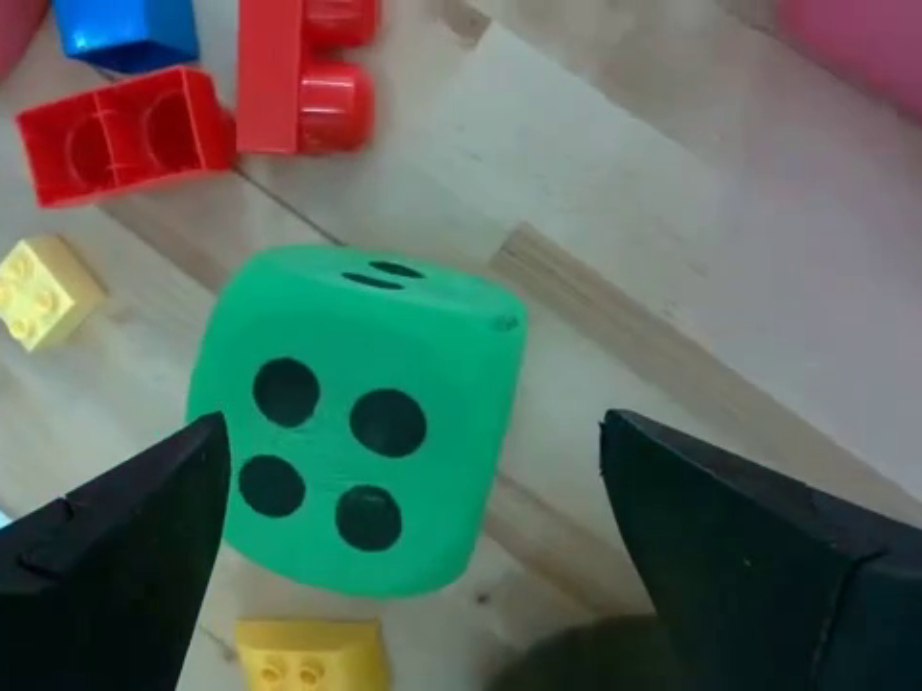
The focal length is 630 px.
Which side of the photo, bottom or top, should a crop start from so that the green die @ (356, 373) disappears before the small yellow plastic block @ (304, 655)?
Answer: Top.
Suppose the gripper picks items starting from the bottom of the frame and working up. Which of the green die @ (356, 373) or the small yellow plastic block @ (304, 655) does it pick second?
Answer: The green die.
